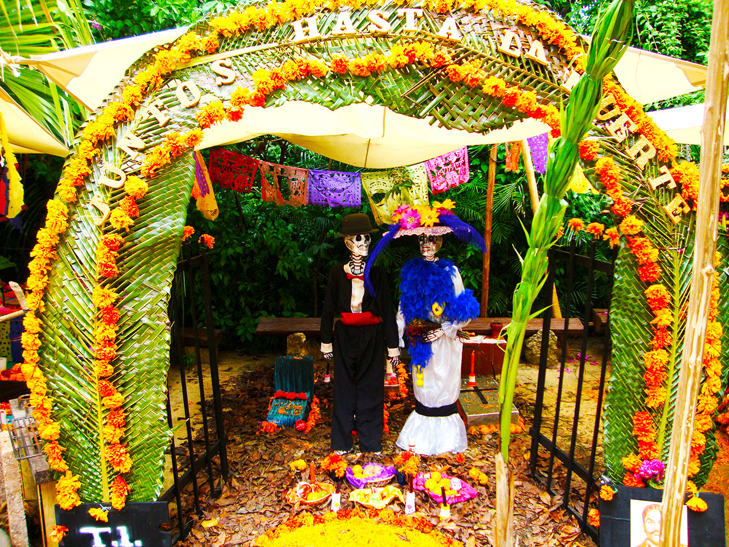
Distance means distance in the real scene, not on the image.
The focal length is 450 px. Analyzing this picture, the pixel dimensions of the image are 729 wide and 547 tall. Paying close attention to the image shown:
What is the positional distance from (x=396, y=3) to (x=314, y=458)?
145 inches

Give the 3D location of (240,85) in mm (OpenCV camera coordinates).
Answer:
(-749, -1130, 2697)

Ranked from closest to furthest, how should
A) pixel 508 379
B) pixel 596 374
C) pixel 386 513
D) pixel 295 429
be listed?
pixel 508 379, pixel 386 513, pixel 295 429, pixel 596 374

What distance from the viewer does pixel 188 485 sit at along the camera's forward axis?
149 inches

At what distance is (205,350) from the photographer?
7.12 metres

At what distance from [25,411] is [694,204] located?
435cm

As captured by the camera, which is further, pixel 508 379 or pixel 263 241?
pixel 263 241

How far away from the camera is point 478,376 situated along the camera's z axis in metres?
5.67

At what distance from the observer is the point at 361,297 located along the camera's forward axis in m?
4.12

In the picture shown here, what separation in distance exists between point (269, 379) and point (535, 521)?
395cm

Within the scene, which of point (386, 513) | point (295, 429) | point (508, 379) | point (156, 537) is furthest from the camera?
point (295, 429)

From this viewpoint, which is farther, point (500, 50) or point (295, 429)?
point (295, 429)

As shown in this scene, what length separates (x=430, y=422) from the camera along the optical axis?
4145 mm

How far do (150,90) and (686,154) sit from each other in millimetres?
6289

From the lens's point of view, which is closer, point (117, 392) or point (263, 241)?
point (117, 392)

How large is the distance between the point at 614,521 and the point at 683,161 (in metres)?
2.21

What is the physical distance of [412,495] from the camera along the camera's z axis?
3367 mm

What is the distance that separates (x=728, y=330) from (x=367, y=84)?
265cm

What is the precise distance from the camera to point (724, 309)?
2.69 m

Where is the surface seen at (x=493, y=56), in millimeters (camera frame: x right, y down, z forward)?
(798, -1345, 2773)

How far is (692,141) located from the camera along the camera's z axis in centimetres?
396

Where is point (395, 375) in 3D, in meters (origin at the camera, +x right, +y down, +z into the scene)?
(0.37, 1.21, 5.33)

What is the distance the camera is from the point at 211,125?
265 centimetres
